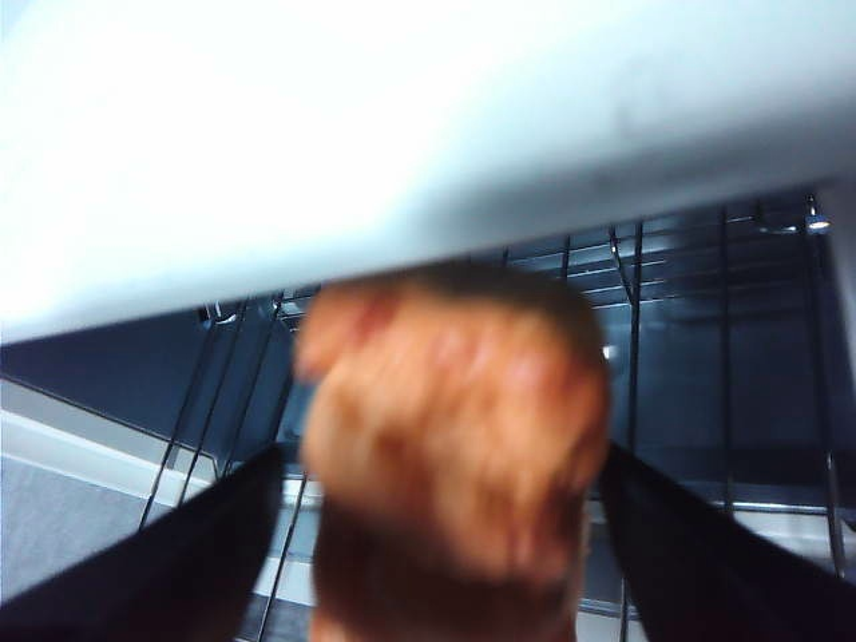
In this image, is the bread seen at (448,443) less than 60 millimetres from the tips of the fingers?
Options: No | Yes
Yes
